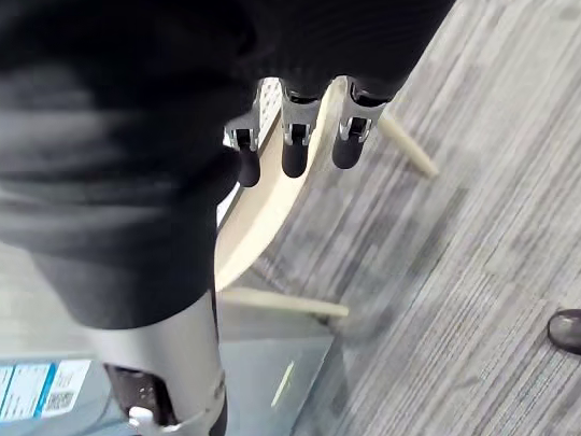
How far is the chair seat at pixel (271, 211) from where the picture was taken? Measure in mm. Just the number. 382
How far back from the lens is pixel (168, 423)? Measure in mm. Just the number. 75
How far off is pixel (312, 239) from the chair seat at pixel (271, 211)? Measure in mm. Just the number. 475
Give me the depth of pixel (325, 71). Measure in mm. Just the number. 77
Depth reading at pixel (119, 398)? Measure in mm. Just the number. 72
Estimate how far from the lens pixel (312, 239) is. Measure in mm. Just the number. 846
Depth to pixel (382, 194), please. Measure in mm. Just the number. 747
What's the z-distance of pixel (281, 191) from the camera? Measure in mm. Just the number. 378
